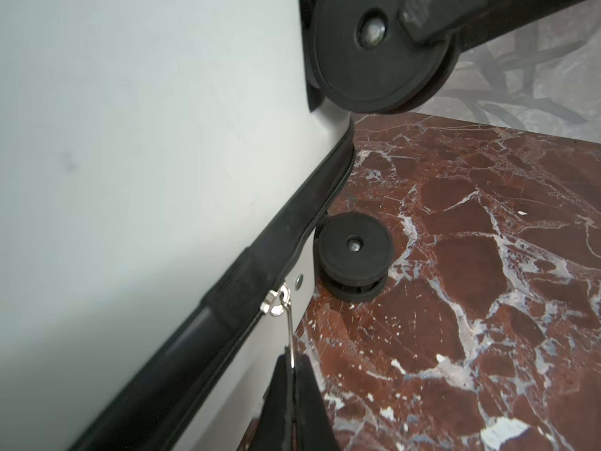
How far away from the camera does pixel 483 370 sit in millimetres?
166

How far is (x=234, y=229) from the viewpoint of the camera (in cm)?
8.1

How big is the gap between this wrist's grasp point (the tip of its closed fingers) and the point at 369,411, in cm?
9.5

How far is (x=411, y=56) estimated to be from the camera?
0.097m

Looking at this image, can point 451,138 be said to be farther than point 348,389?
Yes

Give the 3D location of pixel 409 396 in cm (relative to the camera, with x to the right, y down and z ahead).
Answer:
(6.8, 10.0, 16.0)

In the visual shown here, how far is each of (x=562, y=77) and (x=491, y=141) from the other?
148 millimetres

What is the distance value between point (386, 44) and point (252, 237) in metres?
0.087

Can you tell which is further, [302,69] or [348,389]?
[348,389]

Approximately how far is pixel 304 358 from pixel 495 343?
163 millimetres

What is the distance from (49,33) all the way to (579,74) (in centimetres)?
58.2

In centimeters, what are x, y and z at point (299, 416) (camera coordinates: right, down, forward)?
(0.0, 4.6, 6.5)

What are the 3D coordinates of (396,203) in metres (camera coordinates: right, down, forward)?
(0.111, -0.024, 0.295)

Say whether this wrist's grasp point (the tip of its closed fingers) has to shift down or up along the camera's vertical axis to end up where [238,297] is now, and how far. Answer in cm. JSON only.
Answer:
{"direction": "up", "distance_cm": 2.9}

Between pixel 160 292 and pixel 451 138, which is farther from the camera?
pixel 451 138

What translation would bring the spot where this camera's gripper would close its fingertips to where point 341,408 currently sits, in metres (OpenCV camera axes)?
(0.028, 0.056, 0.065)

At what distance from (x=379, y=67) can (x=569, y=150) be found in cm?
39.6

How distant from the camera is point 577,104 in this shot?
1.274ft

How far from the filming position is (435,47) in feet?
0.304

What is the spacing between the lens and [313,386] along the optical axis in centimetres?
7.5

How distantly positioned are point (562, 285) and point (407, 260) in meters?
0.114

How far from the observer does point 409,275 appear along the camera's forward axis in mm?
223

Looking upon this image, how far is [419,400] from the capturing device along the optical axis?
6.22 inches

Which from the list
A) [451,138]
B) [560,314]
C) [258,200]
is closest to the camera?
[258,200]

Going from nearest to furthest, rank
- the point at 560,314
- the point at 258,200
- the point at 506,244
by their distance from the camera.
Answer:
1. the point at 258,200
2. the point at 560,314
3. the point at 506,244

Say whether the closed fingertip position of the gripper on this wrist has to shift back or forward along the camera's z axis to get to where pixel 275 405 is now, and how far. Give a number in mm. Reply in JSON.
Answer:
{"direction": "back", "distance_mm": 26}

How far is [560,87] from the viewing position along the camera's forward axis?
1.278 feet
